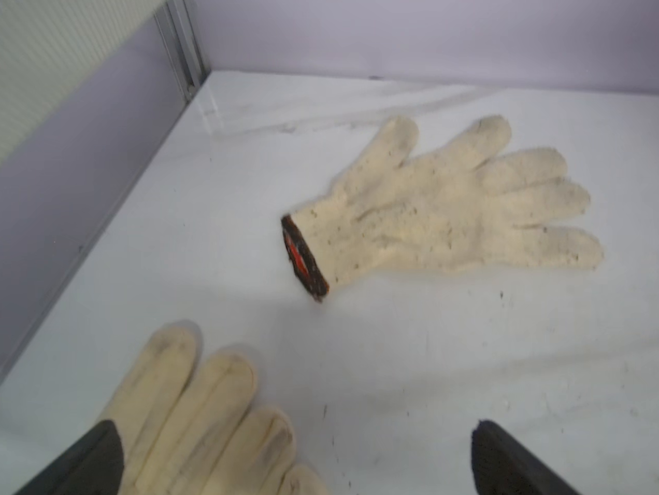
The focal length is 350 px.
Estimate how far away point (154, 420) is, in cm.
19.4
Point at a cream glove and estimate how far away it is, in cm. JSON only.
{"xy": [210, 448], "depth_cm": 18.3}
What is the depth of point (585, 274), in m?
0.222
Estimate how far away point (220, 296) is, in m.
0.242
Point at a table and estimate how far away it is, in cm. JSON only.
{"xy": [511, 367], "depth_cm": 19.7}
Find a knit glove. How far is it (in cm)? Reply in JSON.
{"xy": [447, 205], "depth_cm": 25.5}
